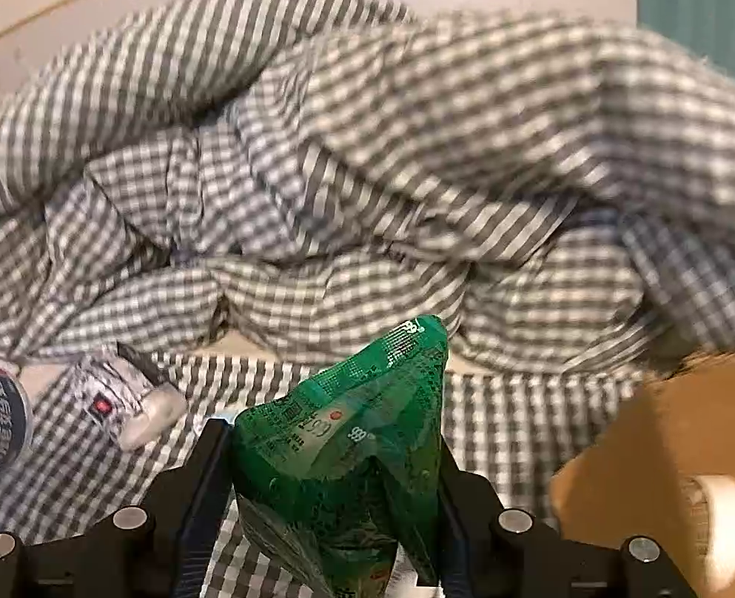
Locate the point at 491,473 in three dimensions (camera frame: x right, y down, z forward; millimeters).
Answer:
(103, 139, 342)

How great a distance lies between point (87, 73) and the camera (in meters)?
0.34

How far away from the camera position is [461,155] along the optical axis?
342 millimetres

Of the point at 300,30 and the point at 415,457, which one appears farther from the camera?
the point at 300,30

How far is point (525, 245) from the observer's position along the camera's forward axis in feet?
1.23

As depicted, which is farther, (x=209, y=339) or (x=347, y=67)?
(x=209, y=339)

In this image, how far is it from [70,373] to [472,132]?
487 mm

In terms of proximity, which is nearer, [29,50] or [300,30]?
[300,30]

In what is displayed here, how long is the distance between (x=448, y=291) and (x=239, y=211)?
218mm

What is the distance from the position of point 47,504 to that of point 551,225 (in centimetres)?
51.8

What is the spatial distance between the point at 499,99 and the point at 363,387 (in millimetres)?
276

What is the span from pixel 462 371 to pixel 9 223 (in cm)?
51.0

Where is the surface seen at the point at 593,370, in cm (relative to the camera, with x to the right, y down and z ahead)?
(21.8, 6.6, 39.6)

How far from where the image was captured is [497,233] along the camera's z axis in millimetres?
370

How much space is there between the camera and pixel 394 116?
0.35 metres

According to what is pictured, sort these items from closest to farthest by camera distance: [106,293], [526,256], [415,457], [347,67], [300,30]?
[415,457] < [347,67] < [526,256] < [300,30] < [106,293]

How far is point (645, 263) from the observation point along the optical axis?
0.34 m

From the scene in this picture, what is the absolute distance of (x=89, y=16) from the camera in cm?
102.9

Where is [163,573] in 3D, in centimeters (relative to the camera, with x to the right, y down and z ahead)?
(-3.3, 4.6, 6.1)

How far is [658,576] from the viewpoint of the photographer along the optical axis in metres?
0.06

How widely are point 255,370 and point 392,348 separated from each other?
1.204 feet

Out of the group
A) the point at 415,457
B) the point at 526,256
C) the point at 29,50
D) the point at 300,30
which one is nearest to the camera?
the point at 415,457

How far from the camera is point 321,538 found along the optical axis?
9.3 cm
